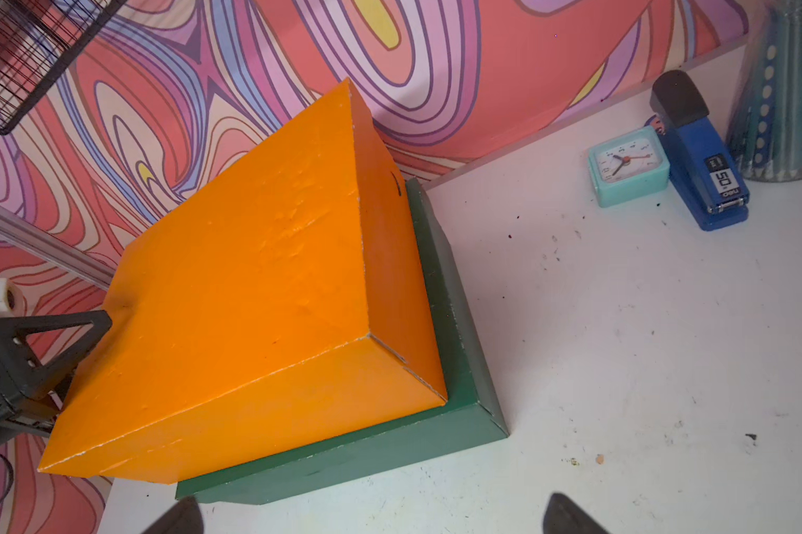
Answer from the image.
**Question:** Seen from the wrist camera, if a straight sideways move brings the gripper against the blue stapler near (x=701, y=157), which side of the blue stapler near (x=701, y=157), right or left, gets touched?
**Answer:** left

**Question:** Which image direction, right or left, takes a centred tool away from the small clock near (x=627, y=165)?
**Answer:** left

